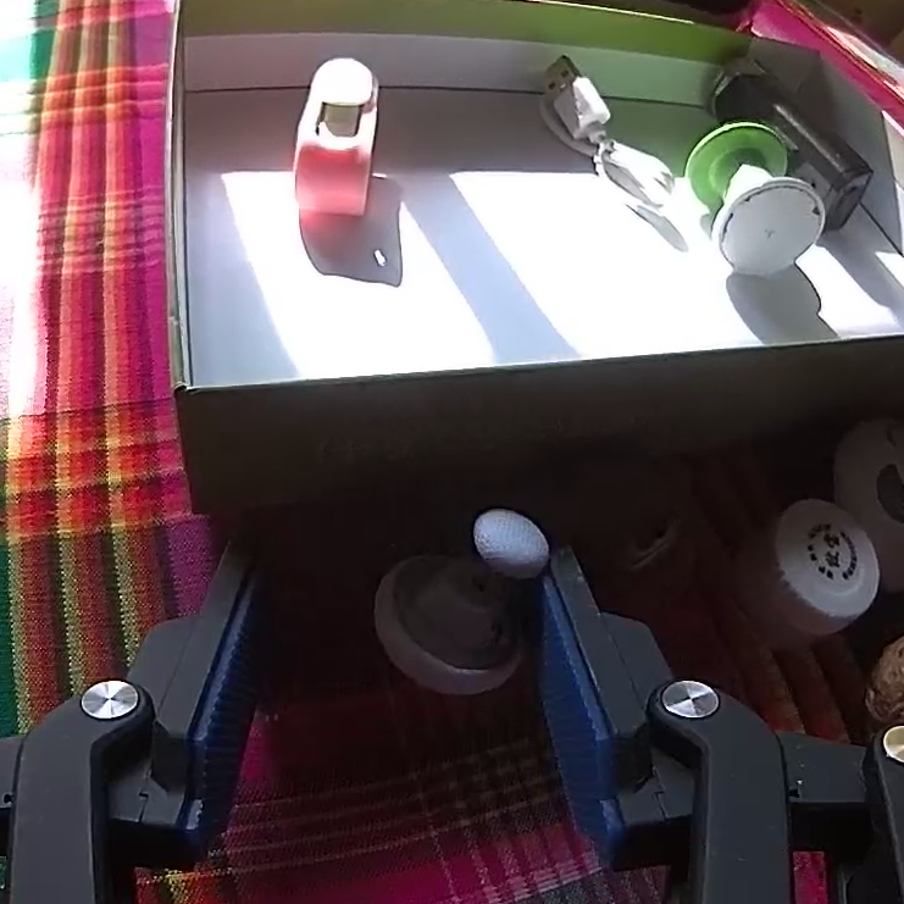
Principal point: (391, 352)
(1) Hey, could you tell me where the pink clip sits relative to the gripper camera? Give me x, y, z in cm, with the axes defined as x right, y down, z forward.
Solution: (-1.4, -6.4, 18.5)
